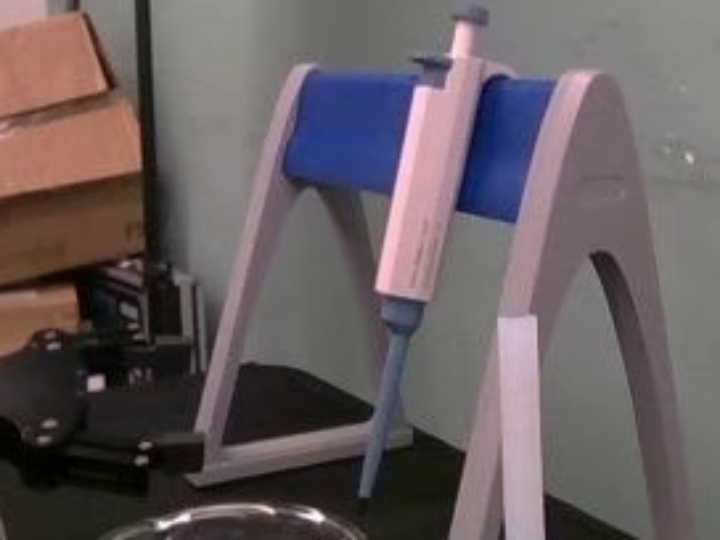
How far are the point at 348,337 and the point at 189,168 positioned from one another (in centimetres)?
54.9

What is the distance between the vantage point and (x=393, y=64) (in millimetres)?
1248

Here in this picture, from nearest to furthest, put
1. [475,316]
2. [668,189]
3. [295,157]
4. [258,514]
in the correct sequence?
1. [258,514]
2. [295,157]
3. [668,189]
4. [475,316]

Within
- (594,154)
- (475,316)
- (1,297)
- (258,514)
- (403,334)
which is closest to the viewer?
(258,514)

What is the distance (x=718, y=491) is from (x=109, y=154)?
1295 millimetres

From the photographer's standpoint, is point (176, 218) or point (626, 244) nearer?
point (626, 244)

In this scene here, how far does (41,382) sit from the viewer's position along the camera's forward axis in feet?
1.620

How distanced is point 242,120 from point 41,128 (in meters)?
0.417

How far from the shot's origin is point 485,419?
1.491 feet

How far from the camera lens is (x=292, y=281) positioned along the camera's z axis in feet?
5.258

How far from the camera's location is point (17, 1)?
2585 mm

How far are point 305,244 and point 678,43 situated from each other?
2.574ft

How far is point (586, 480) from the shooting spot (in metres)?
1.023

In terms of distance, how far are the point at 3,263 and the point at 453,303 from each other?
101.2 cm

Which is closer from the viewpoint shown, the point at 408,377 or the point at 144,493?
the point at 144,493

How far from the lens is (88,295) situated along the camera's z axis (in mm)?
1977

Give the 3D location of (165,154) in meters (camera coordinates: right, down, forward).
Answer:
(-0.352, -0.213, 1.949)

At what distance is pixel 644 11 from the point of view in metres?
0.889

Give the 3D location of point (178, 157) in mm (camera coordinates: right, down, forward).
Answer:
(-318, -202, 1887)

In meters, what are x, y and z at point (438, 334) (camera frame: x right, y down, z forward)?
(0.093, 0.075, 1.217)

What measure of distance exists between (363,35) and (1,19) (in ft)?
5.172

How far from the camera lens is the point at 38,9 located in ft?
8.550

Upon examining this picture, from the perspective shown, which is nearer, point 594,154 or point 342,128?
point 594,154
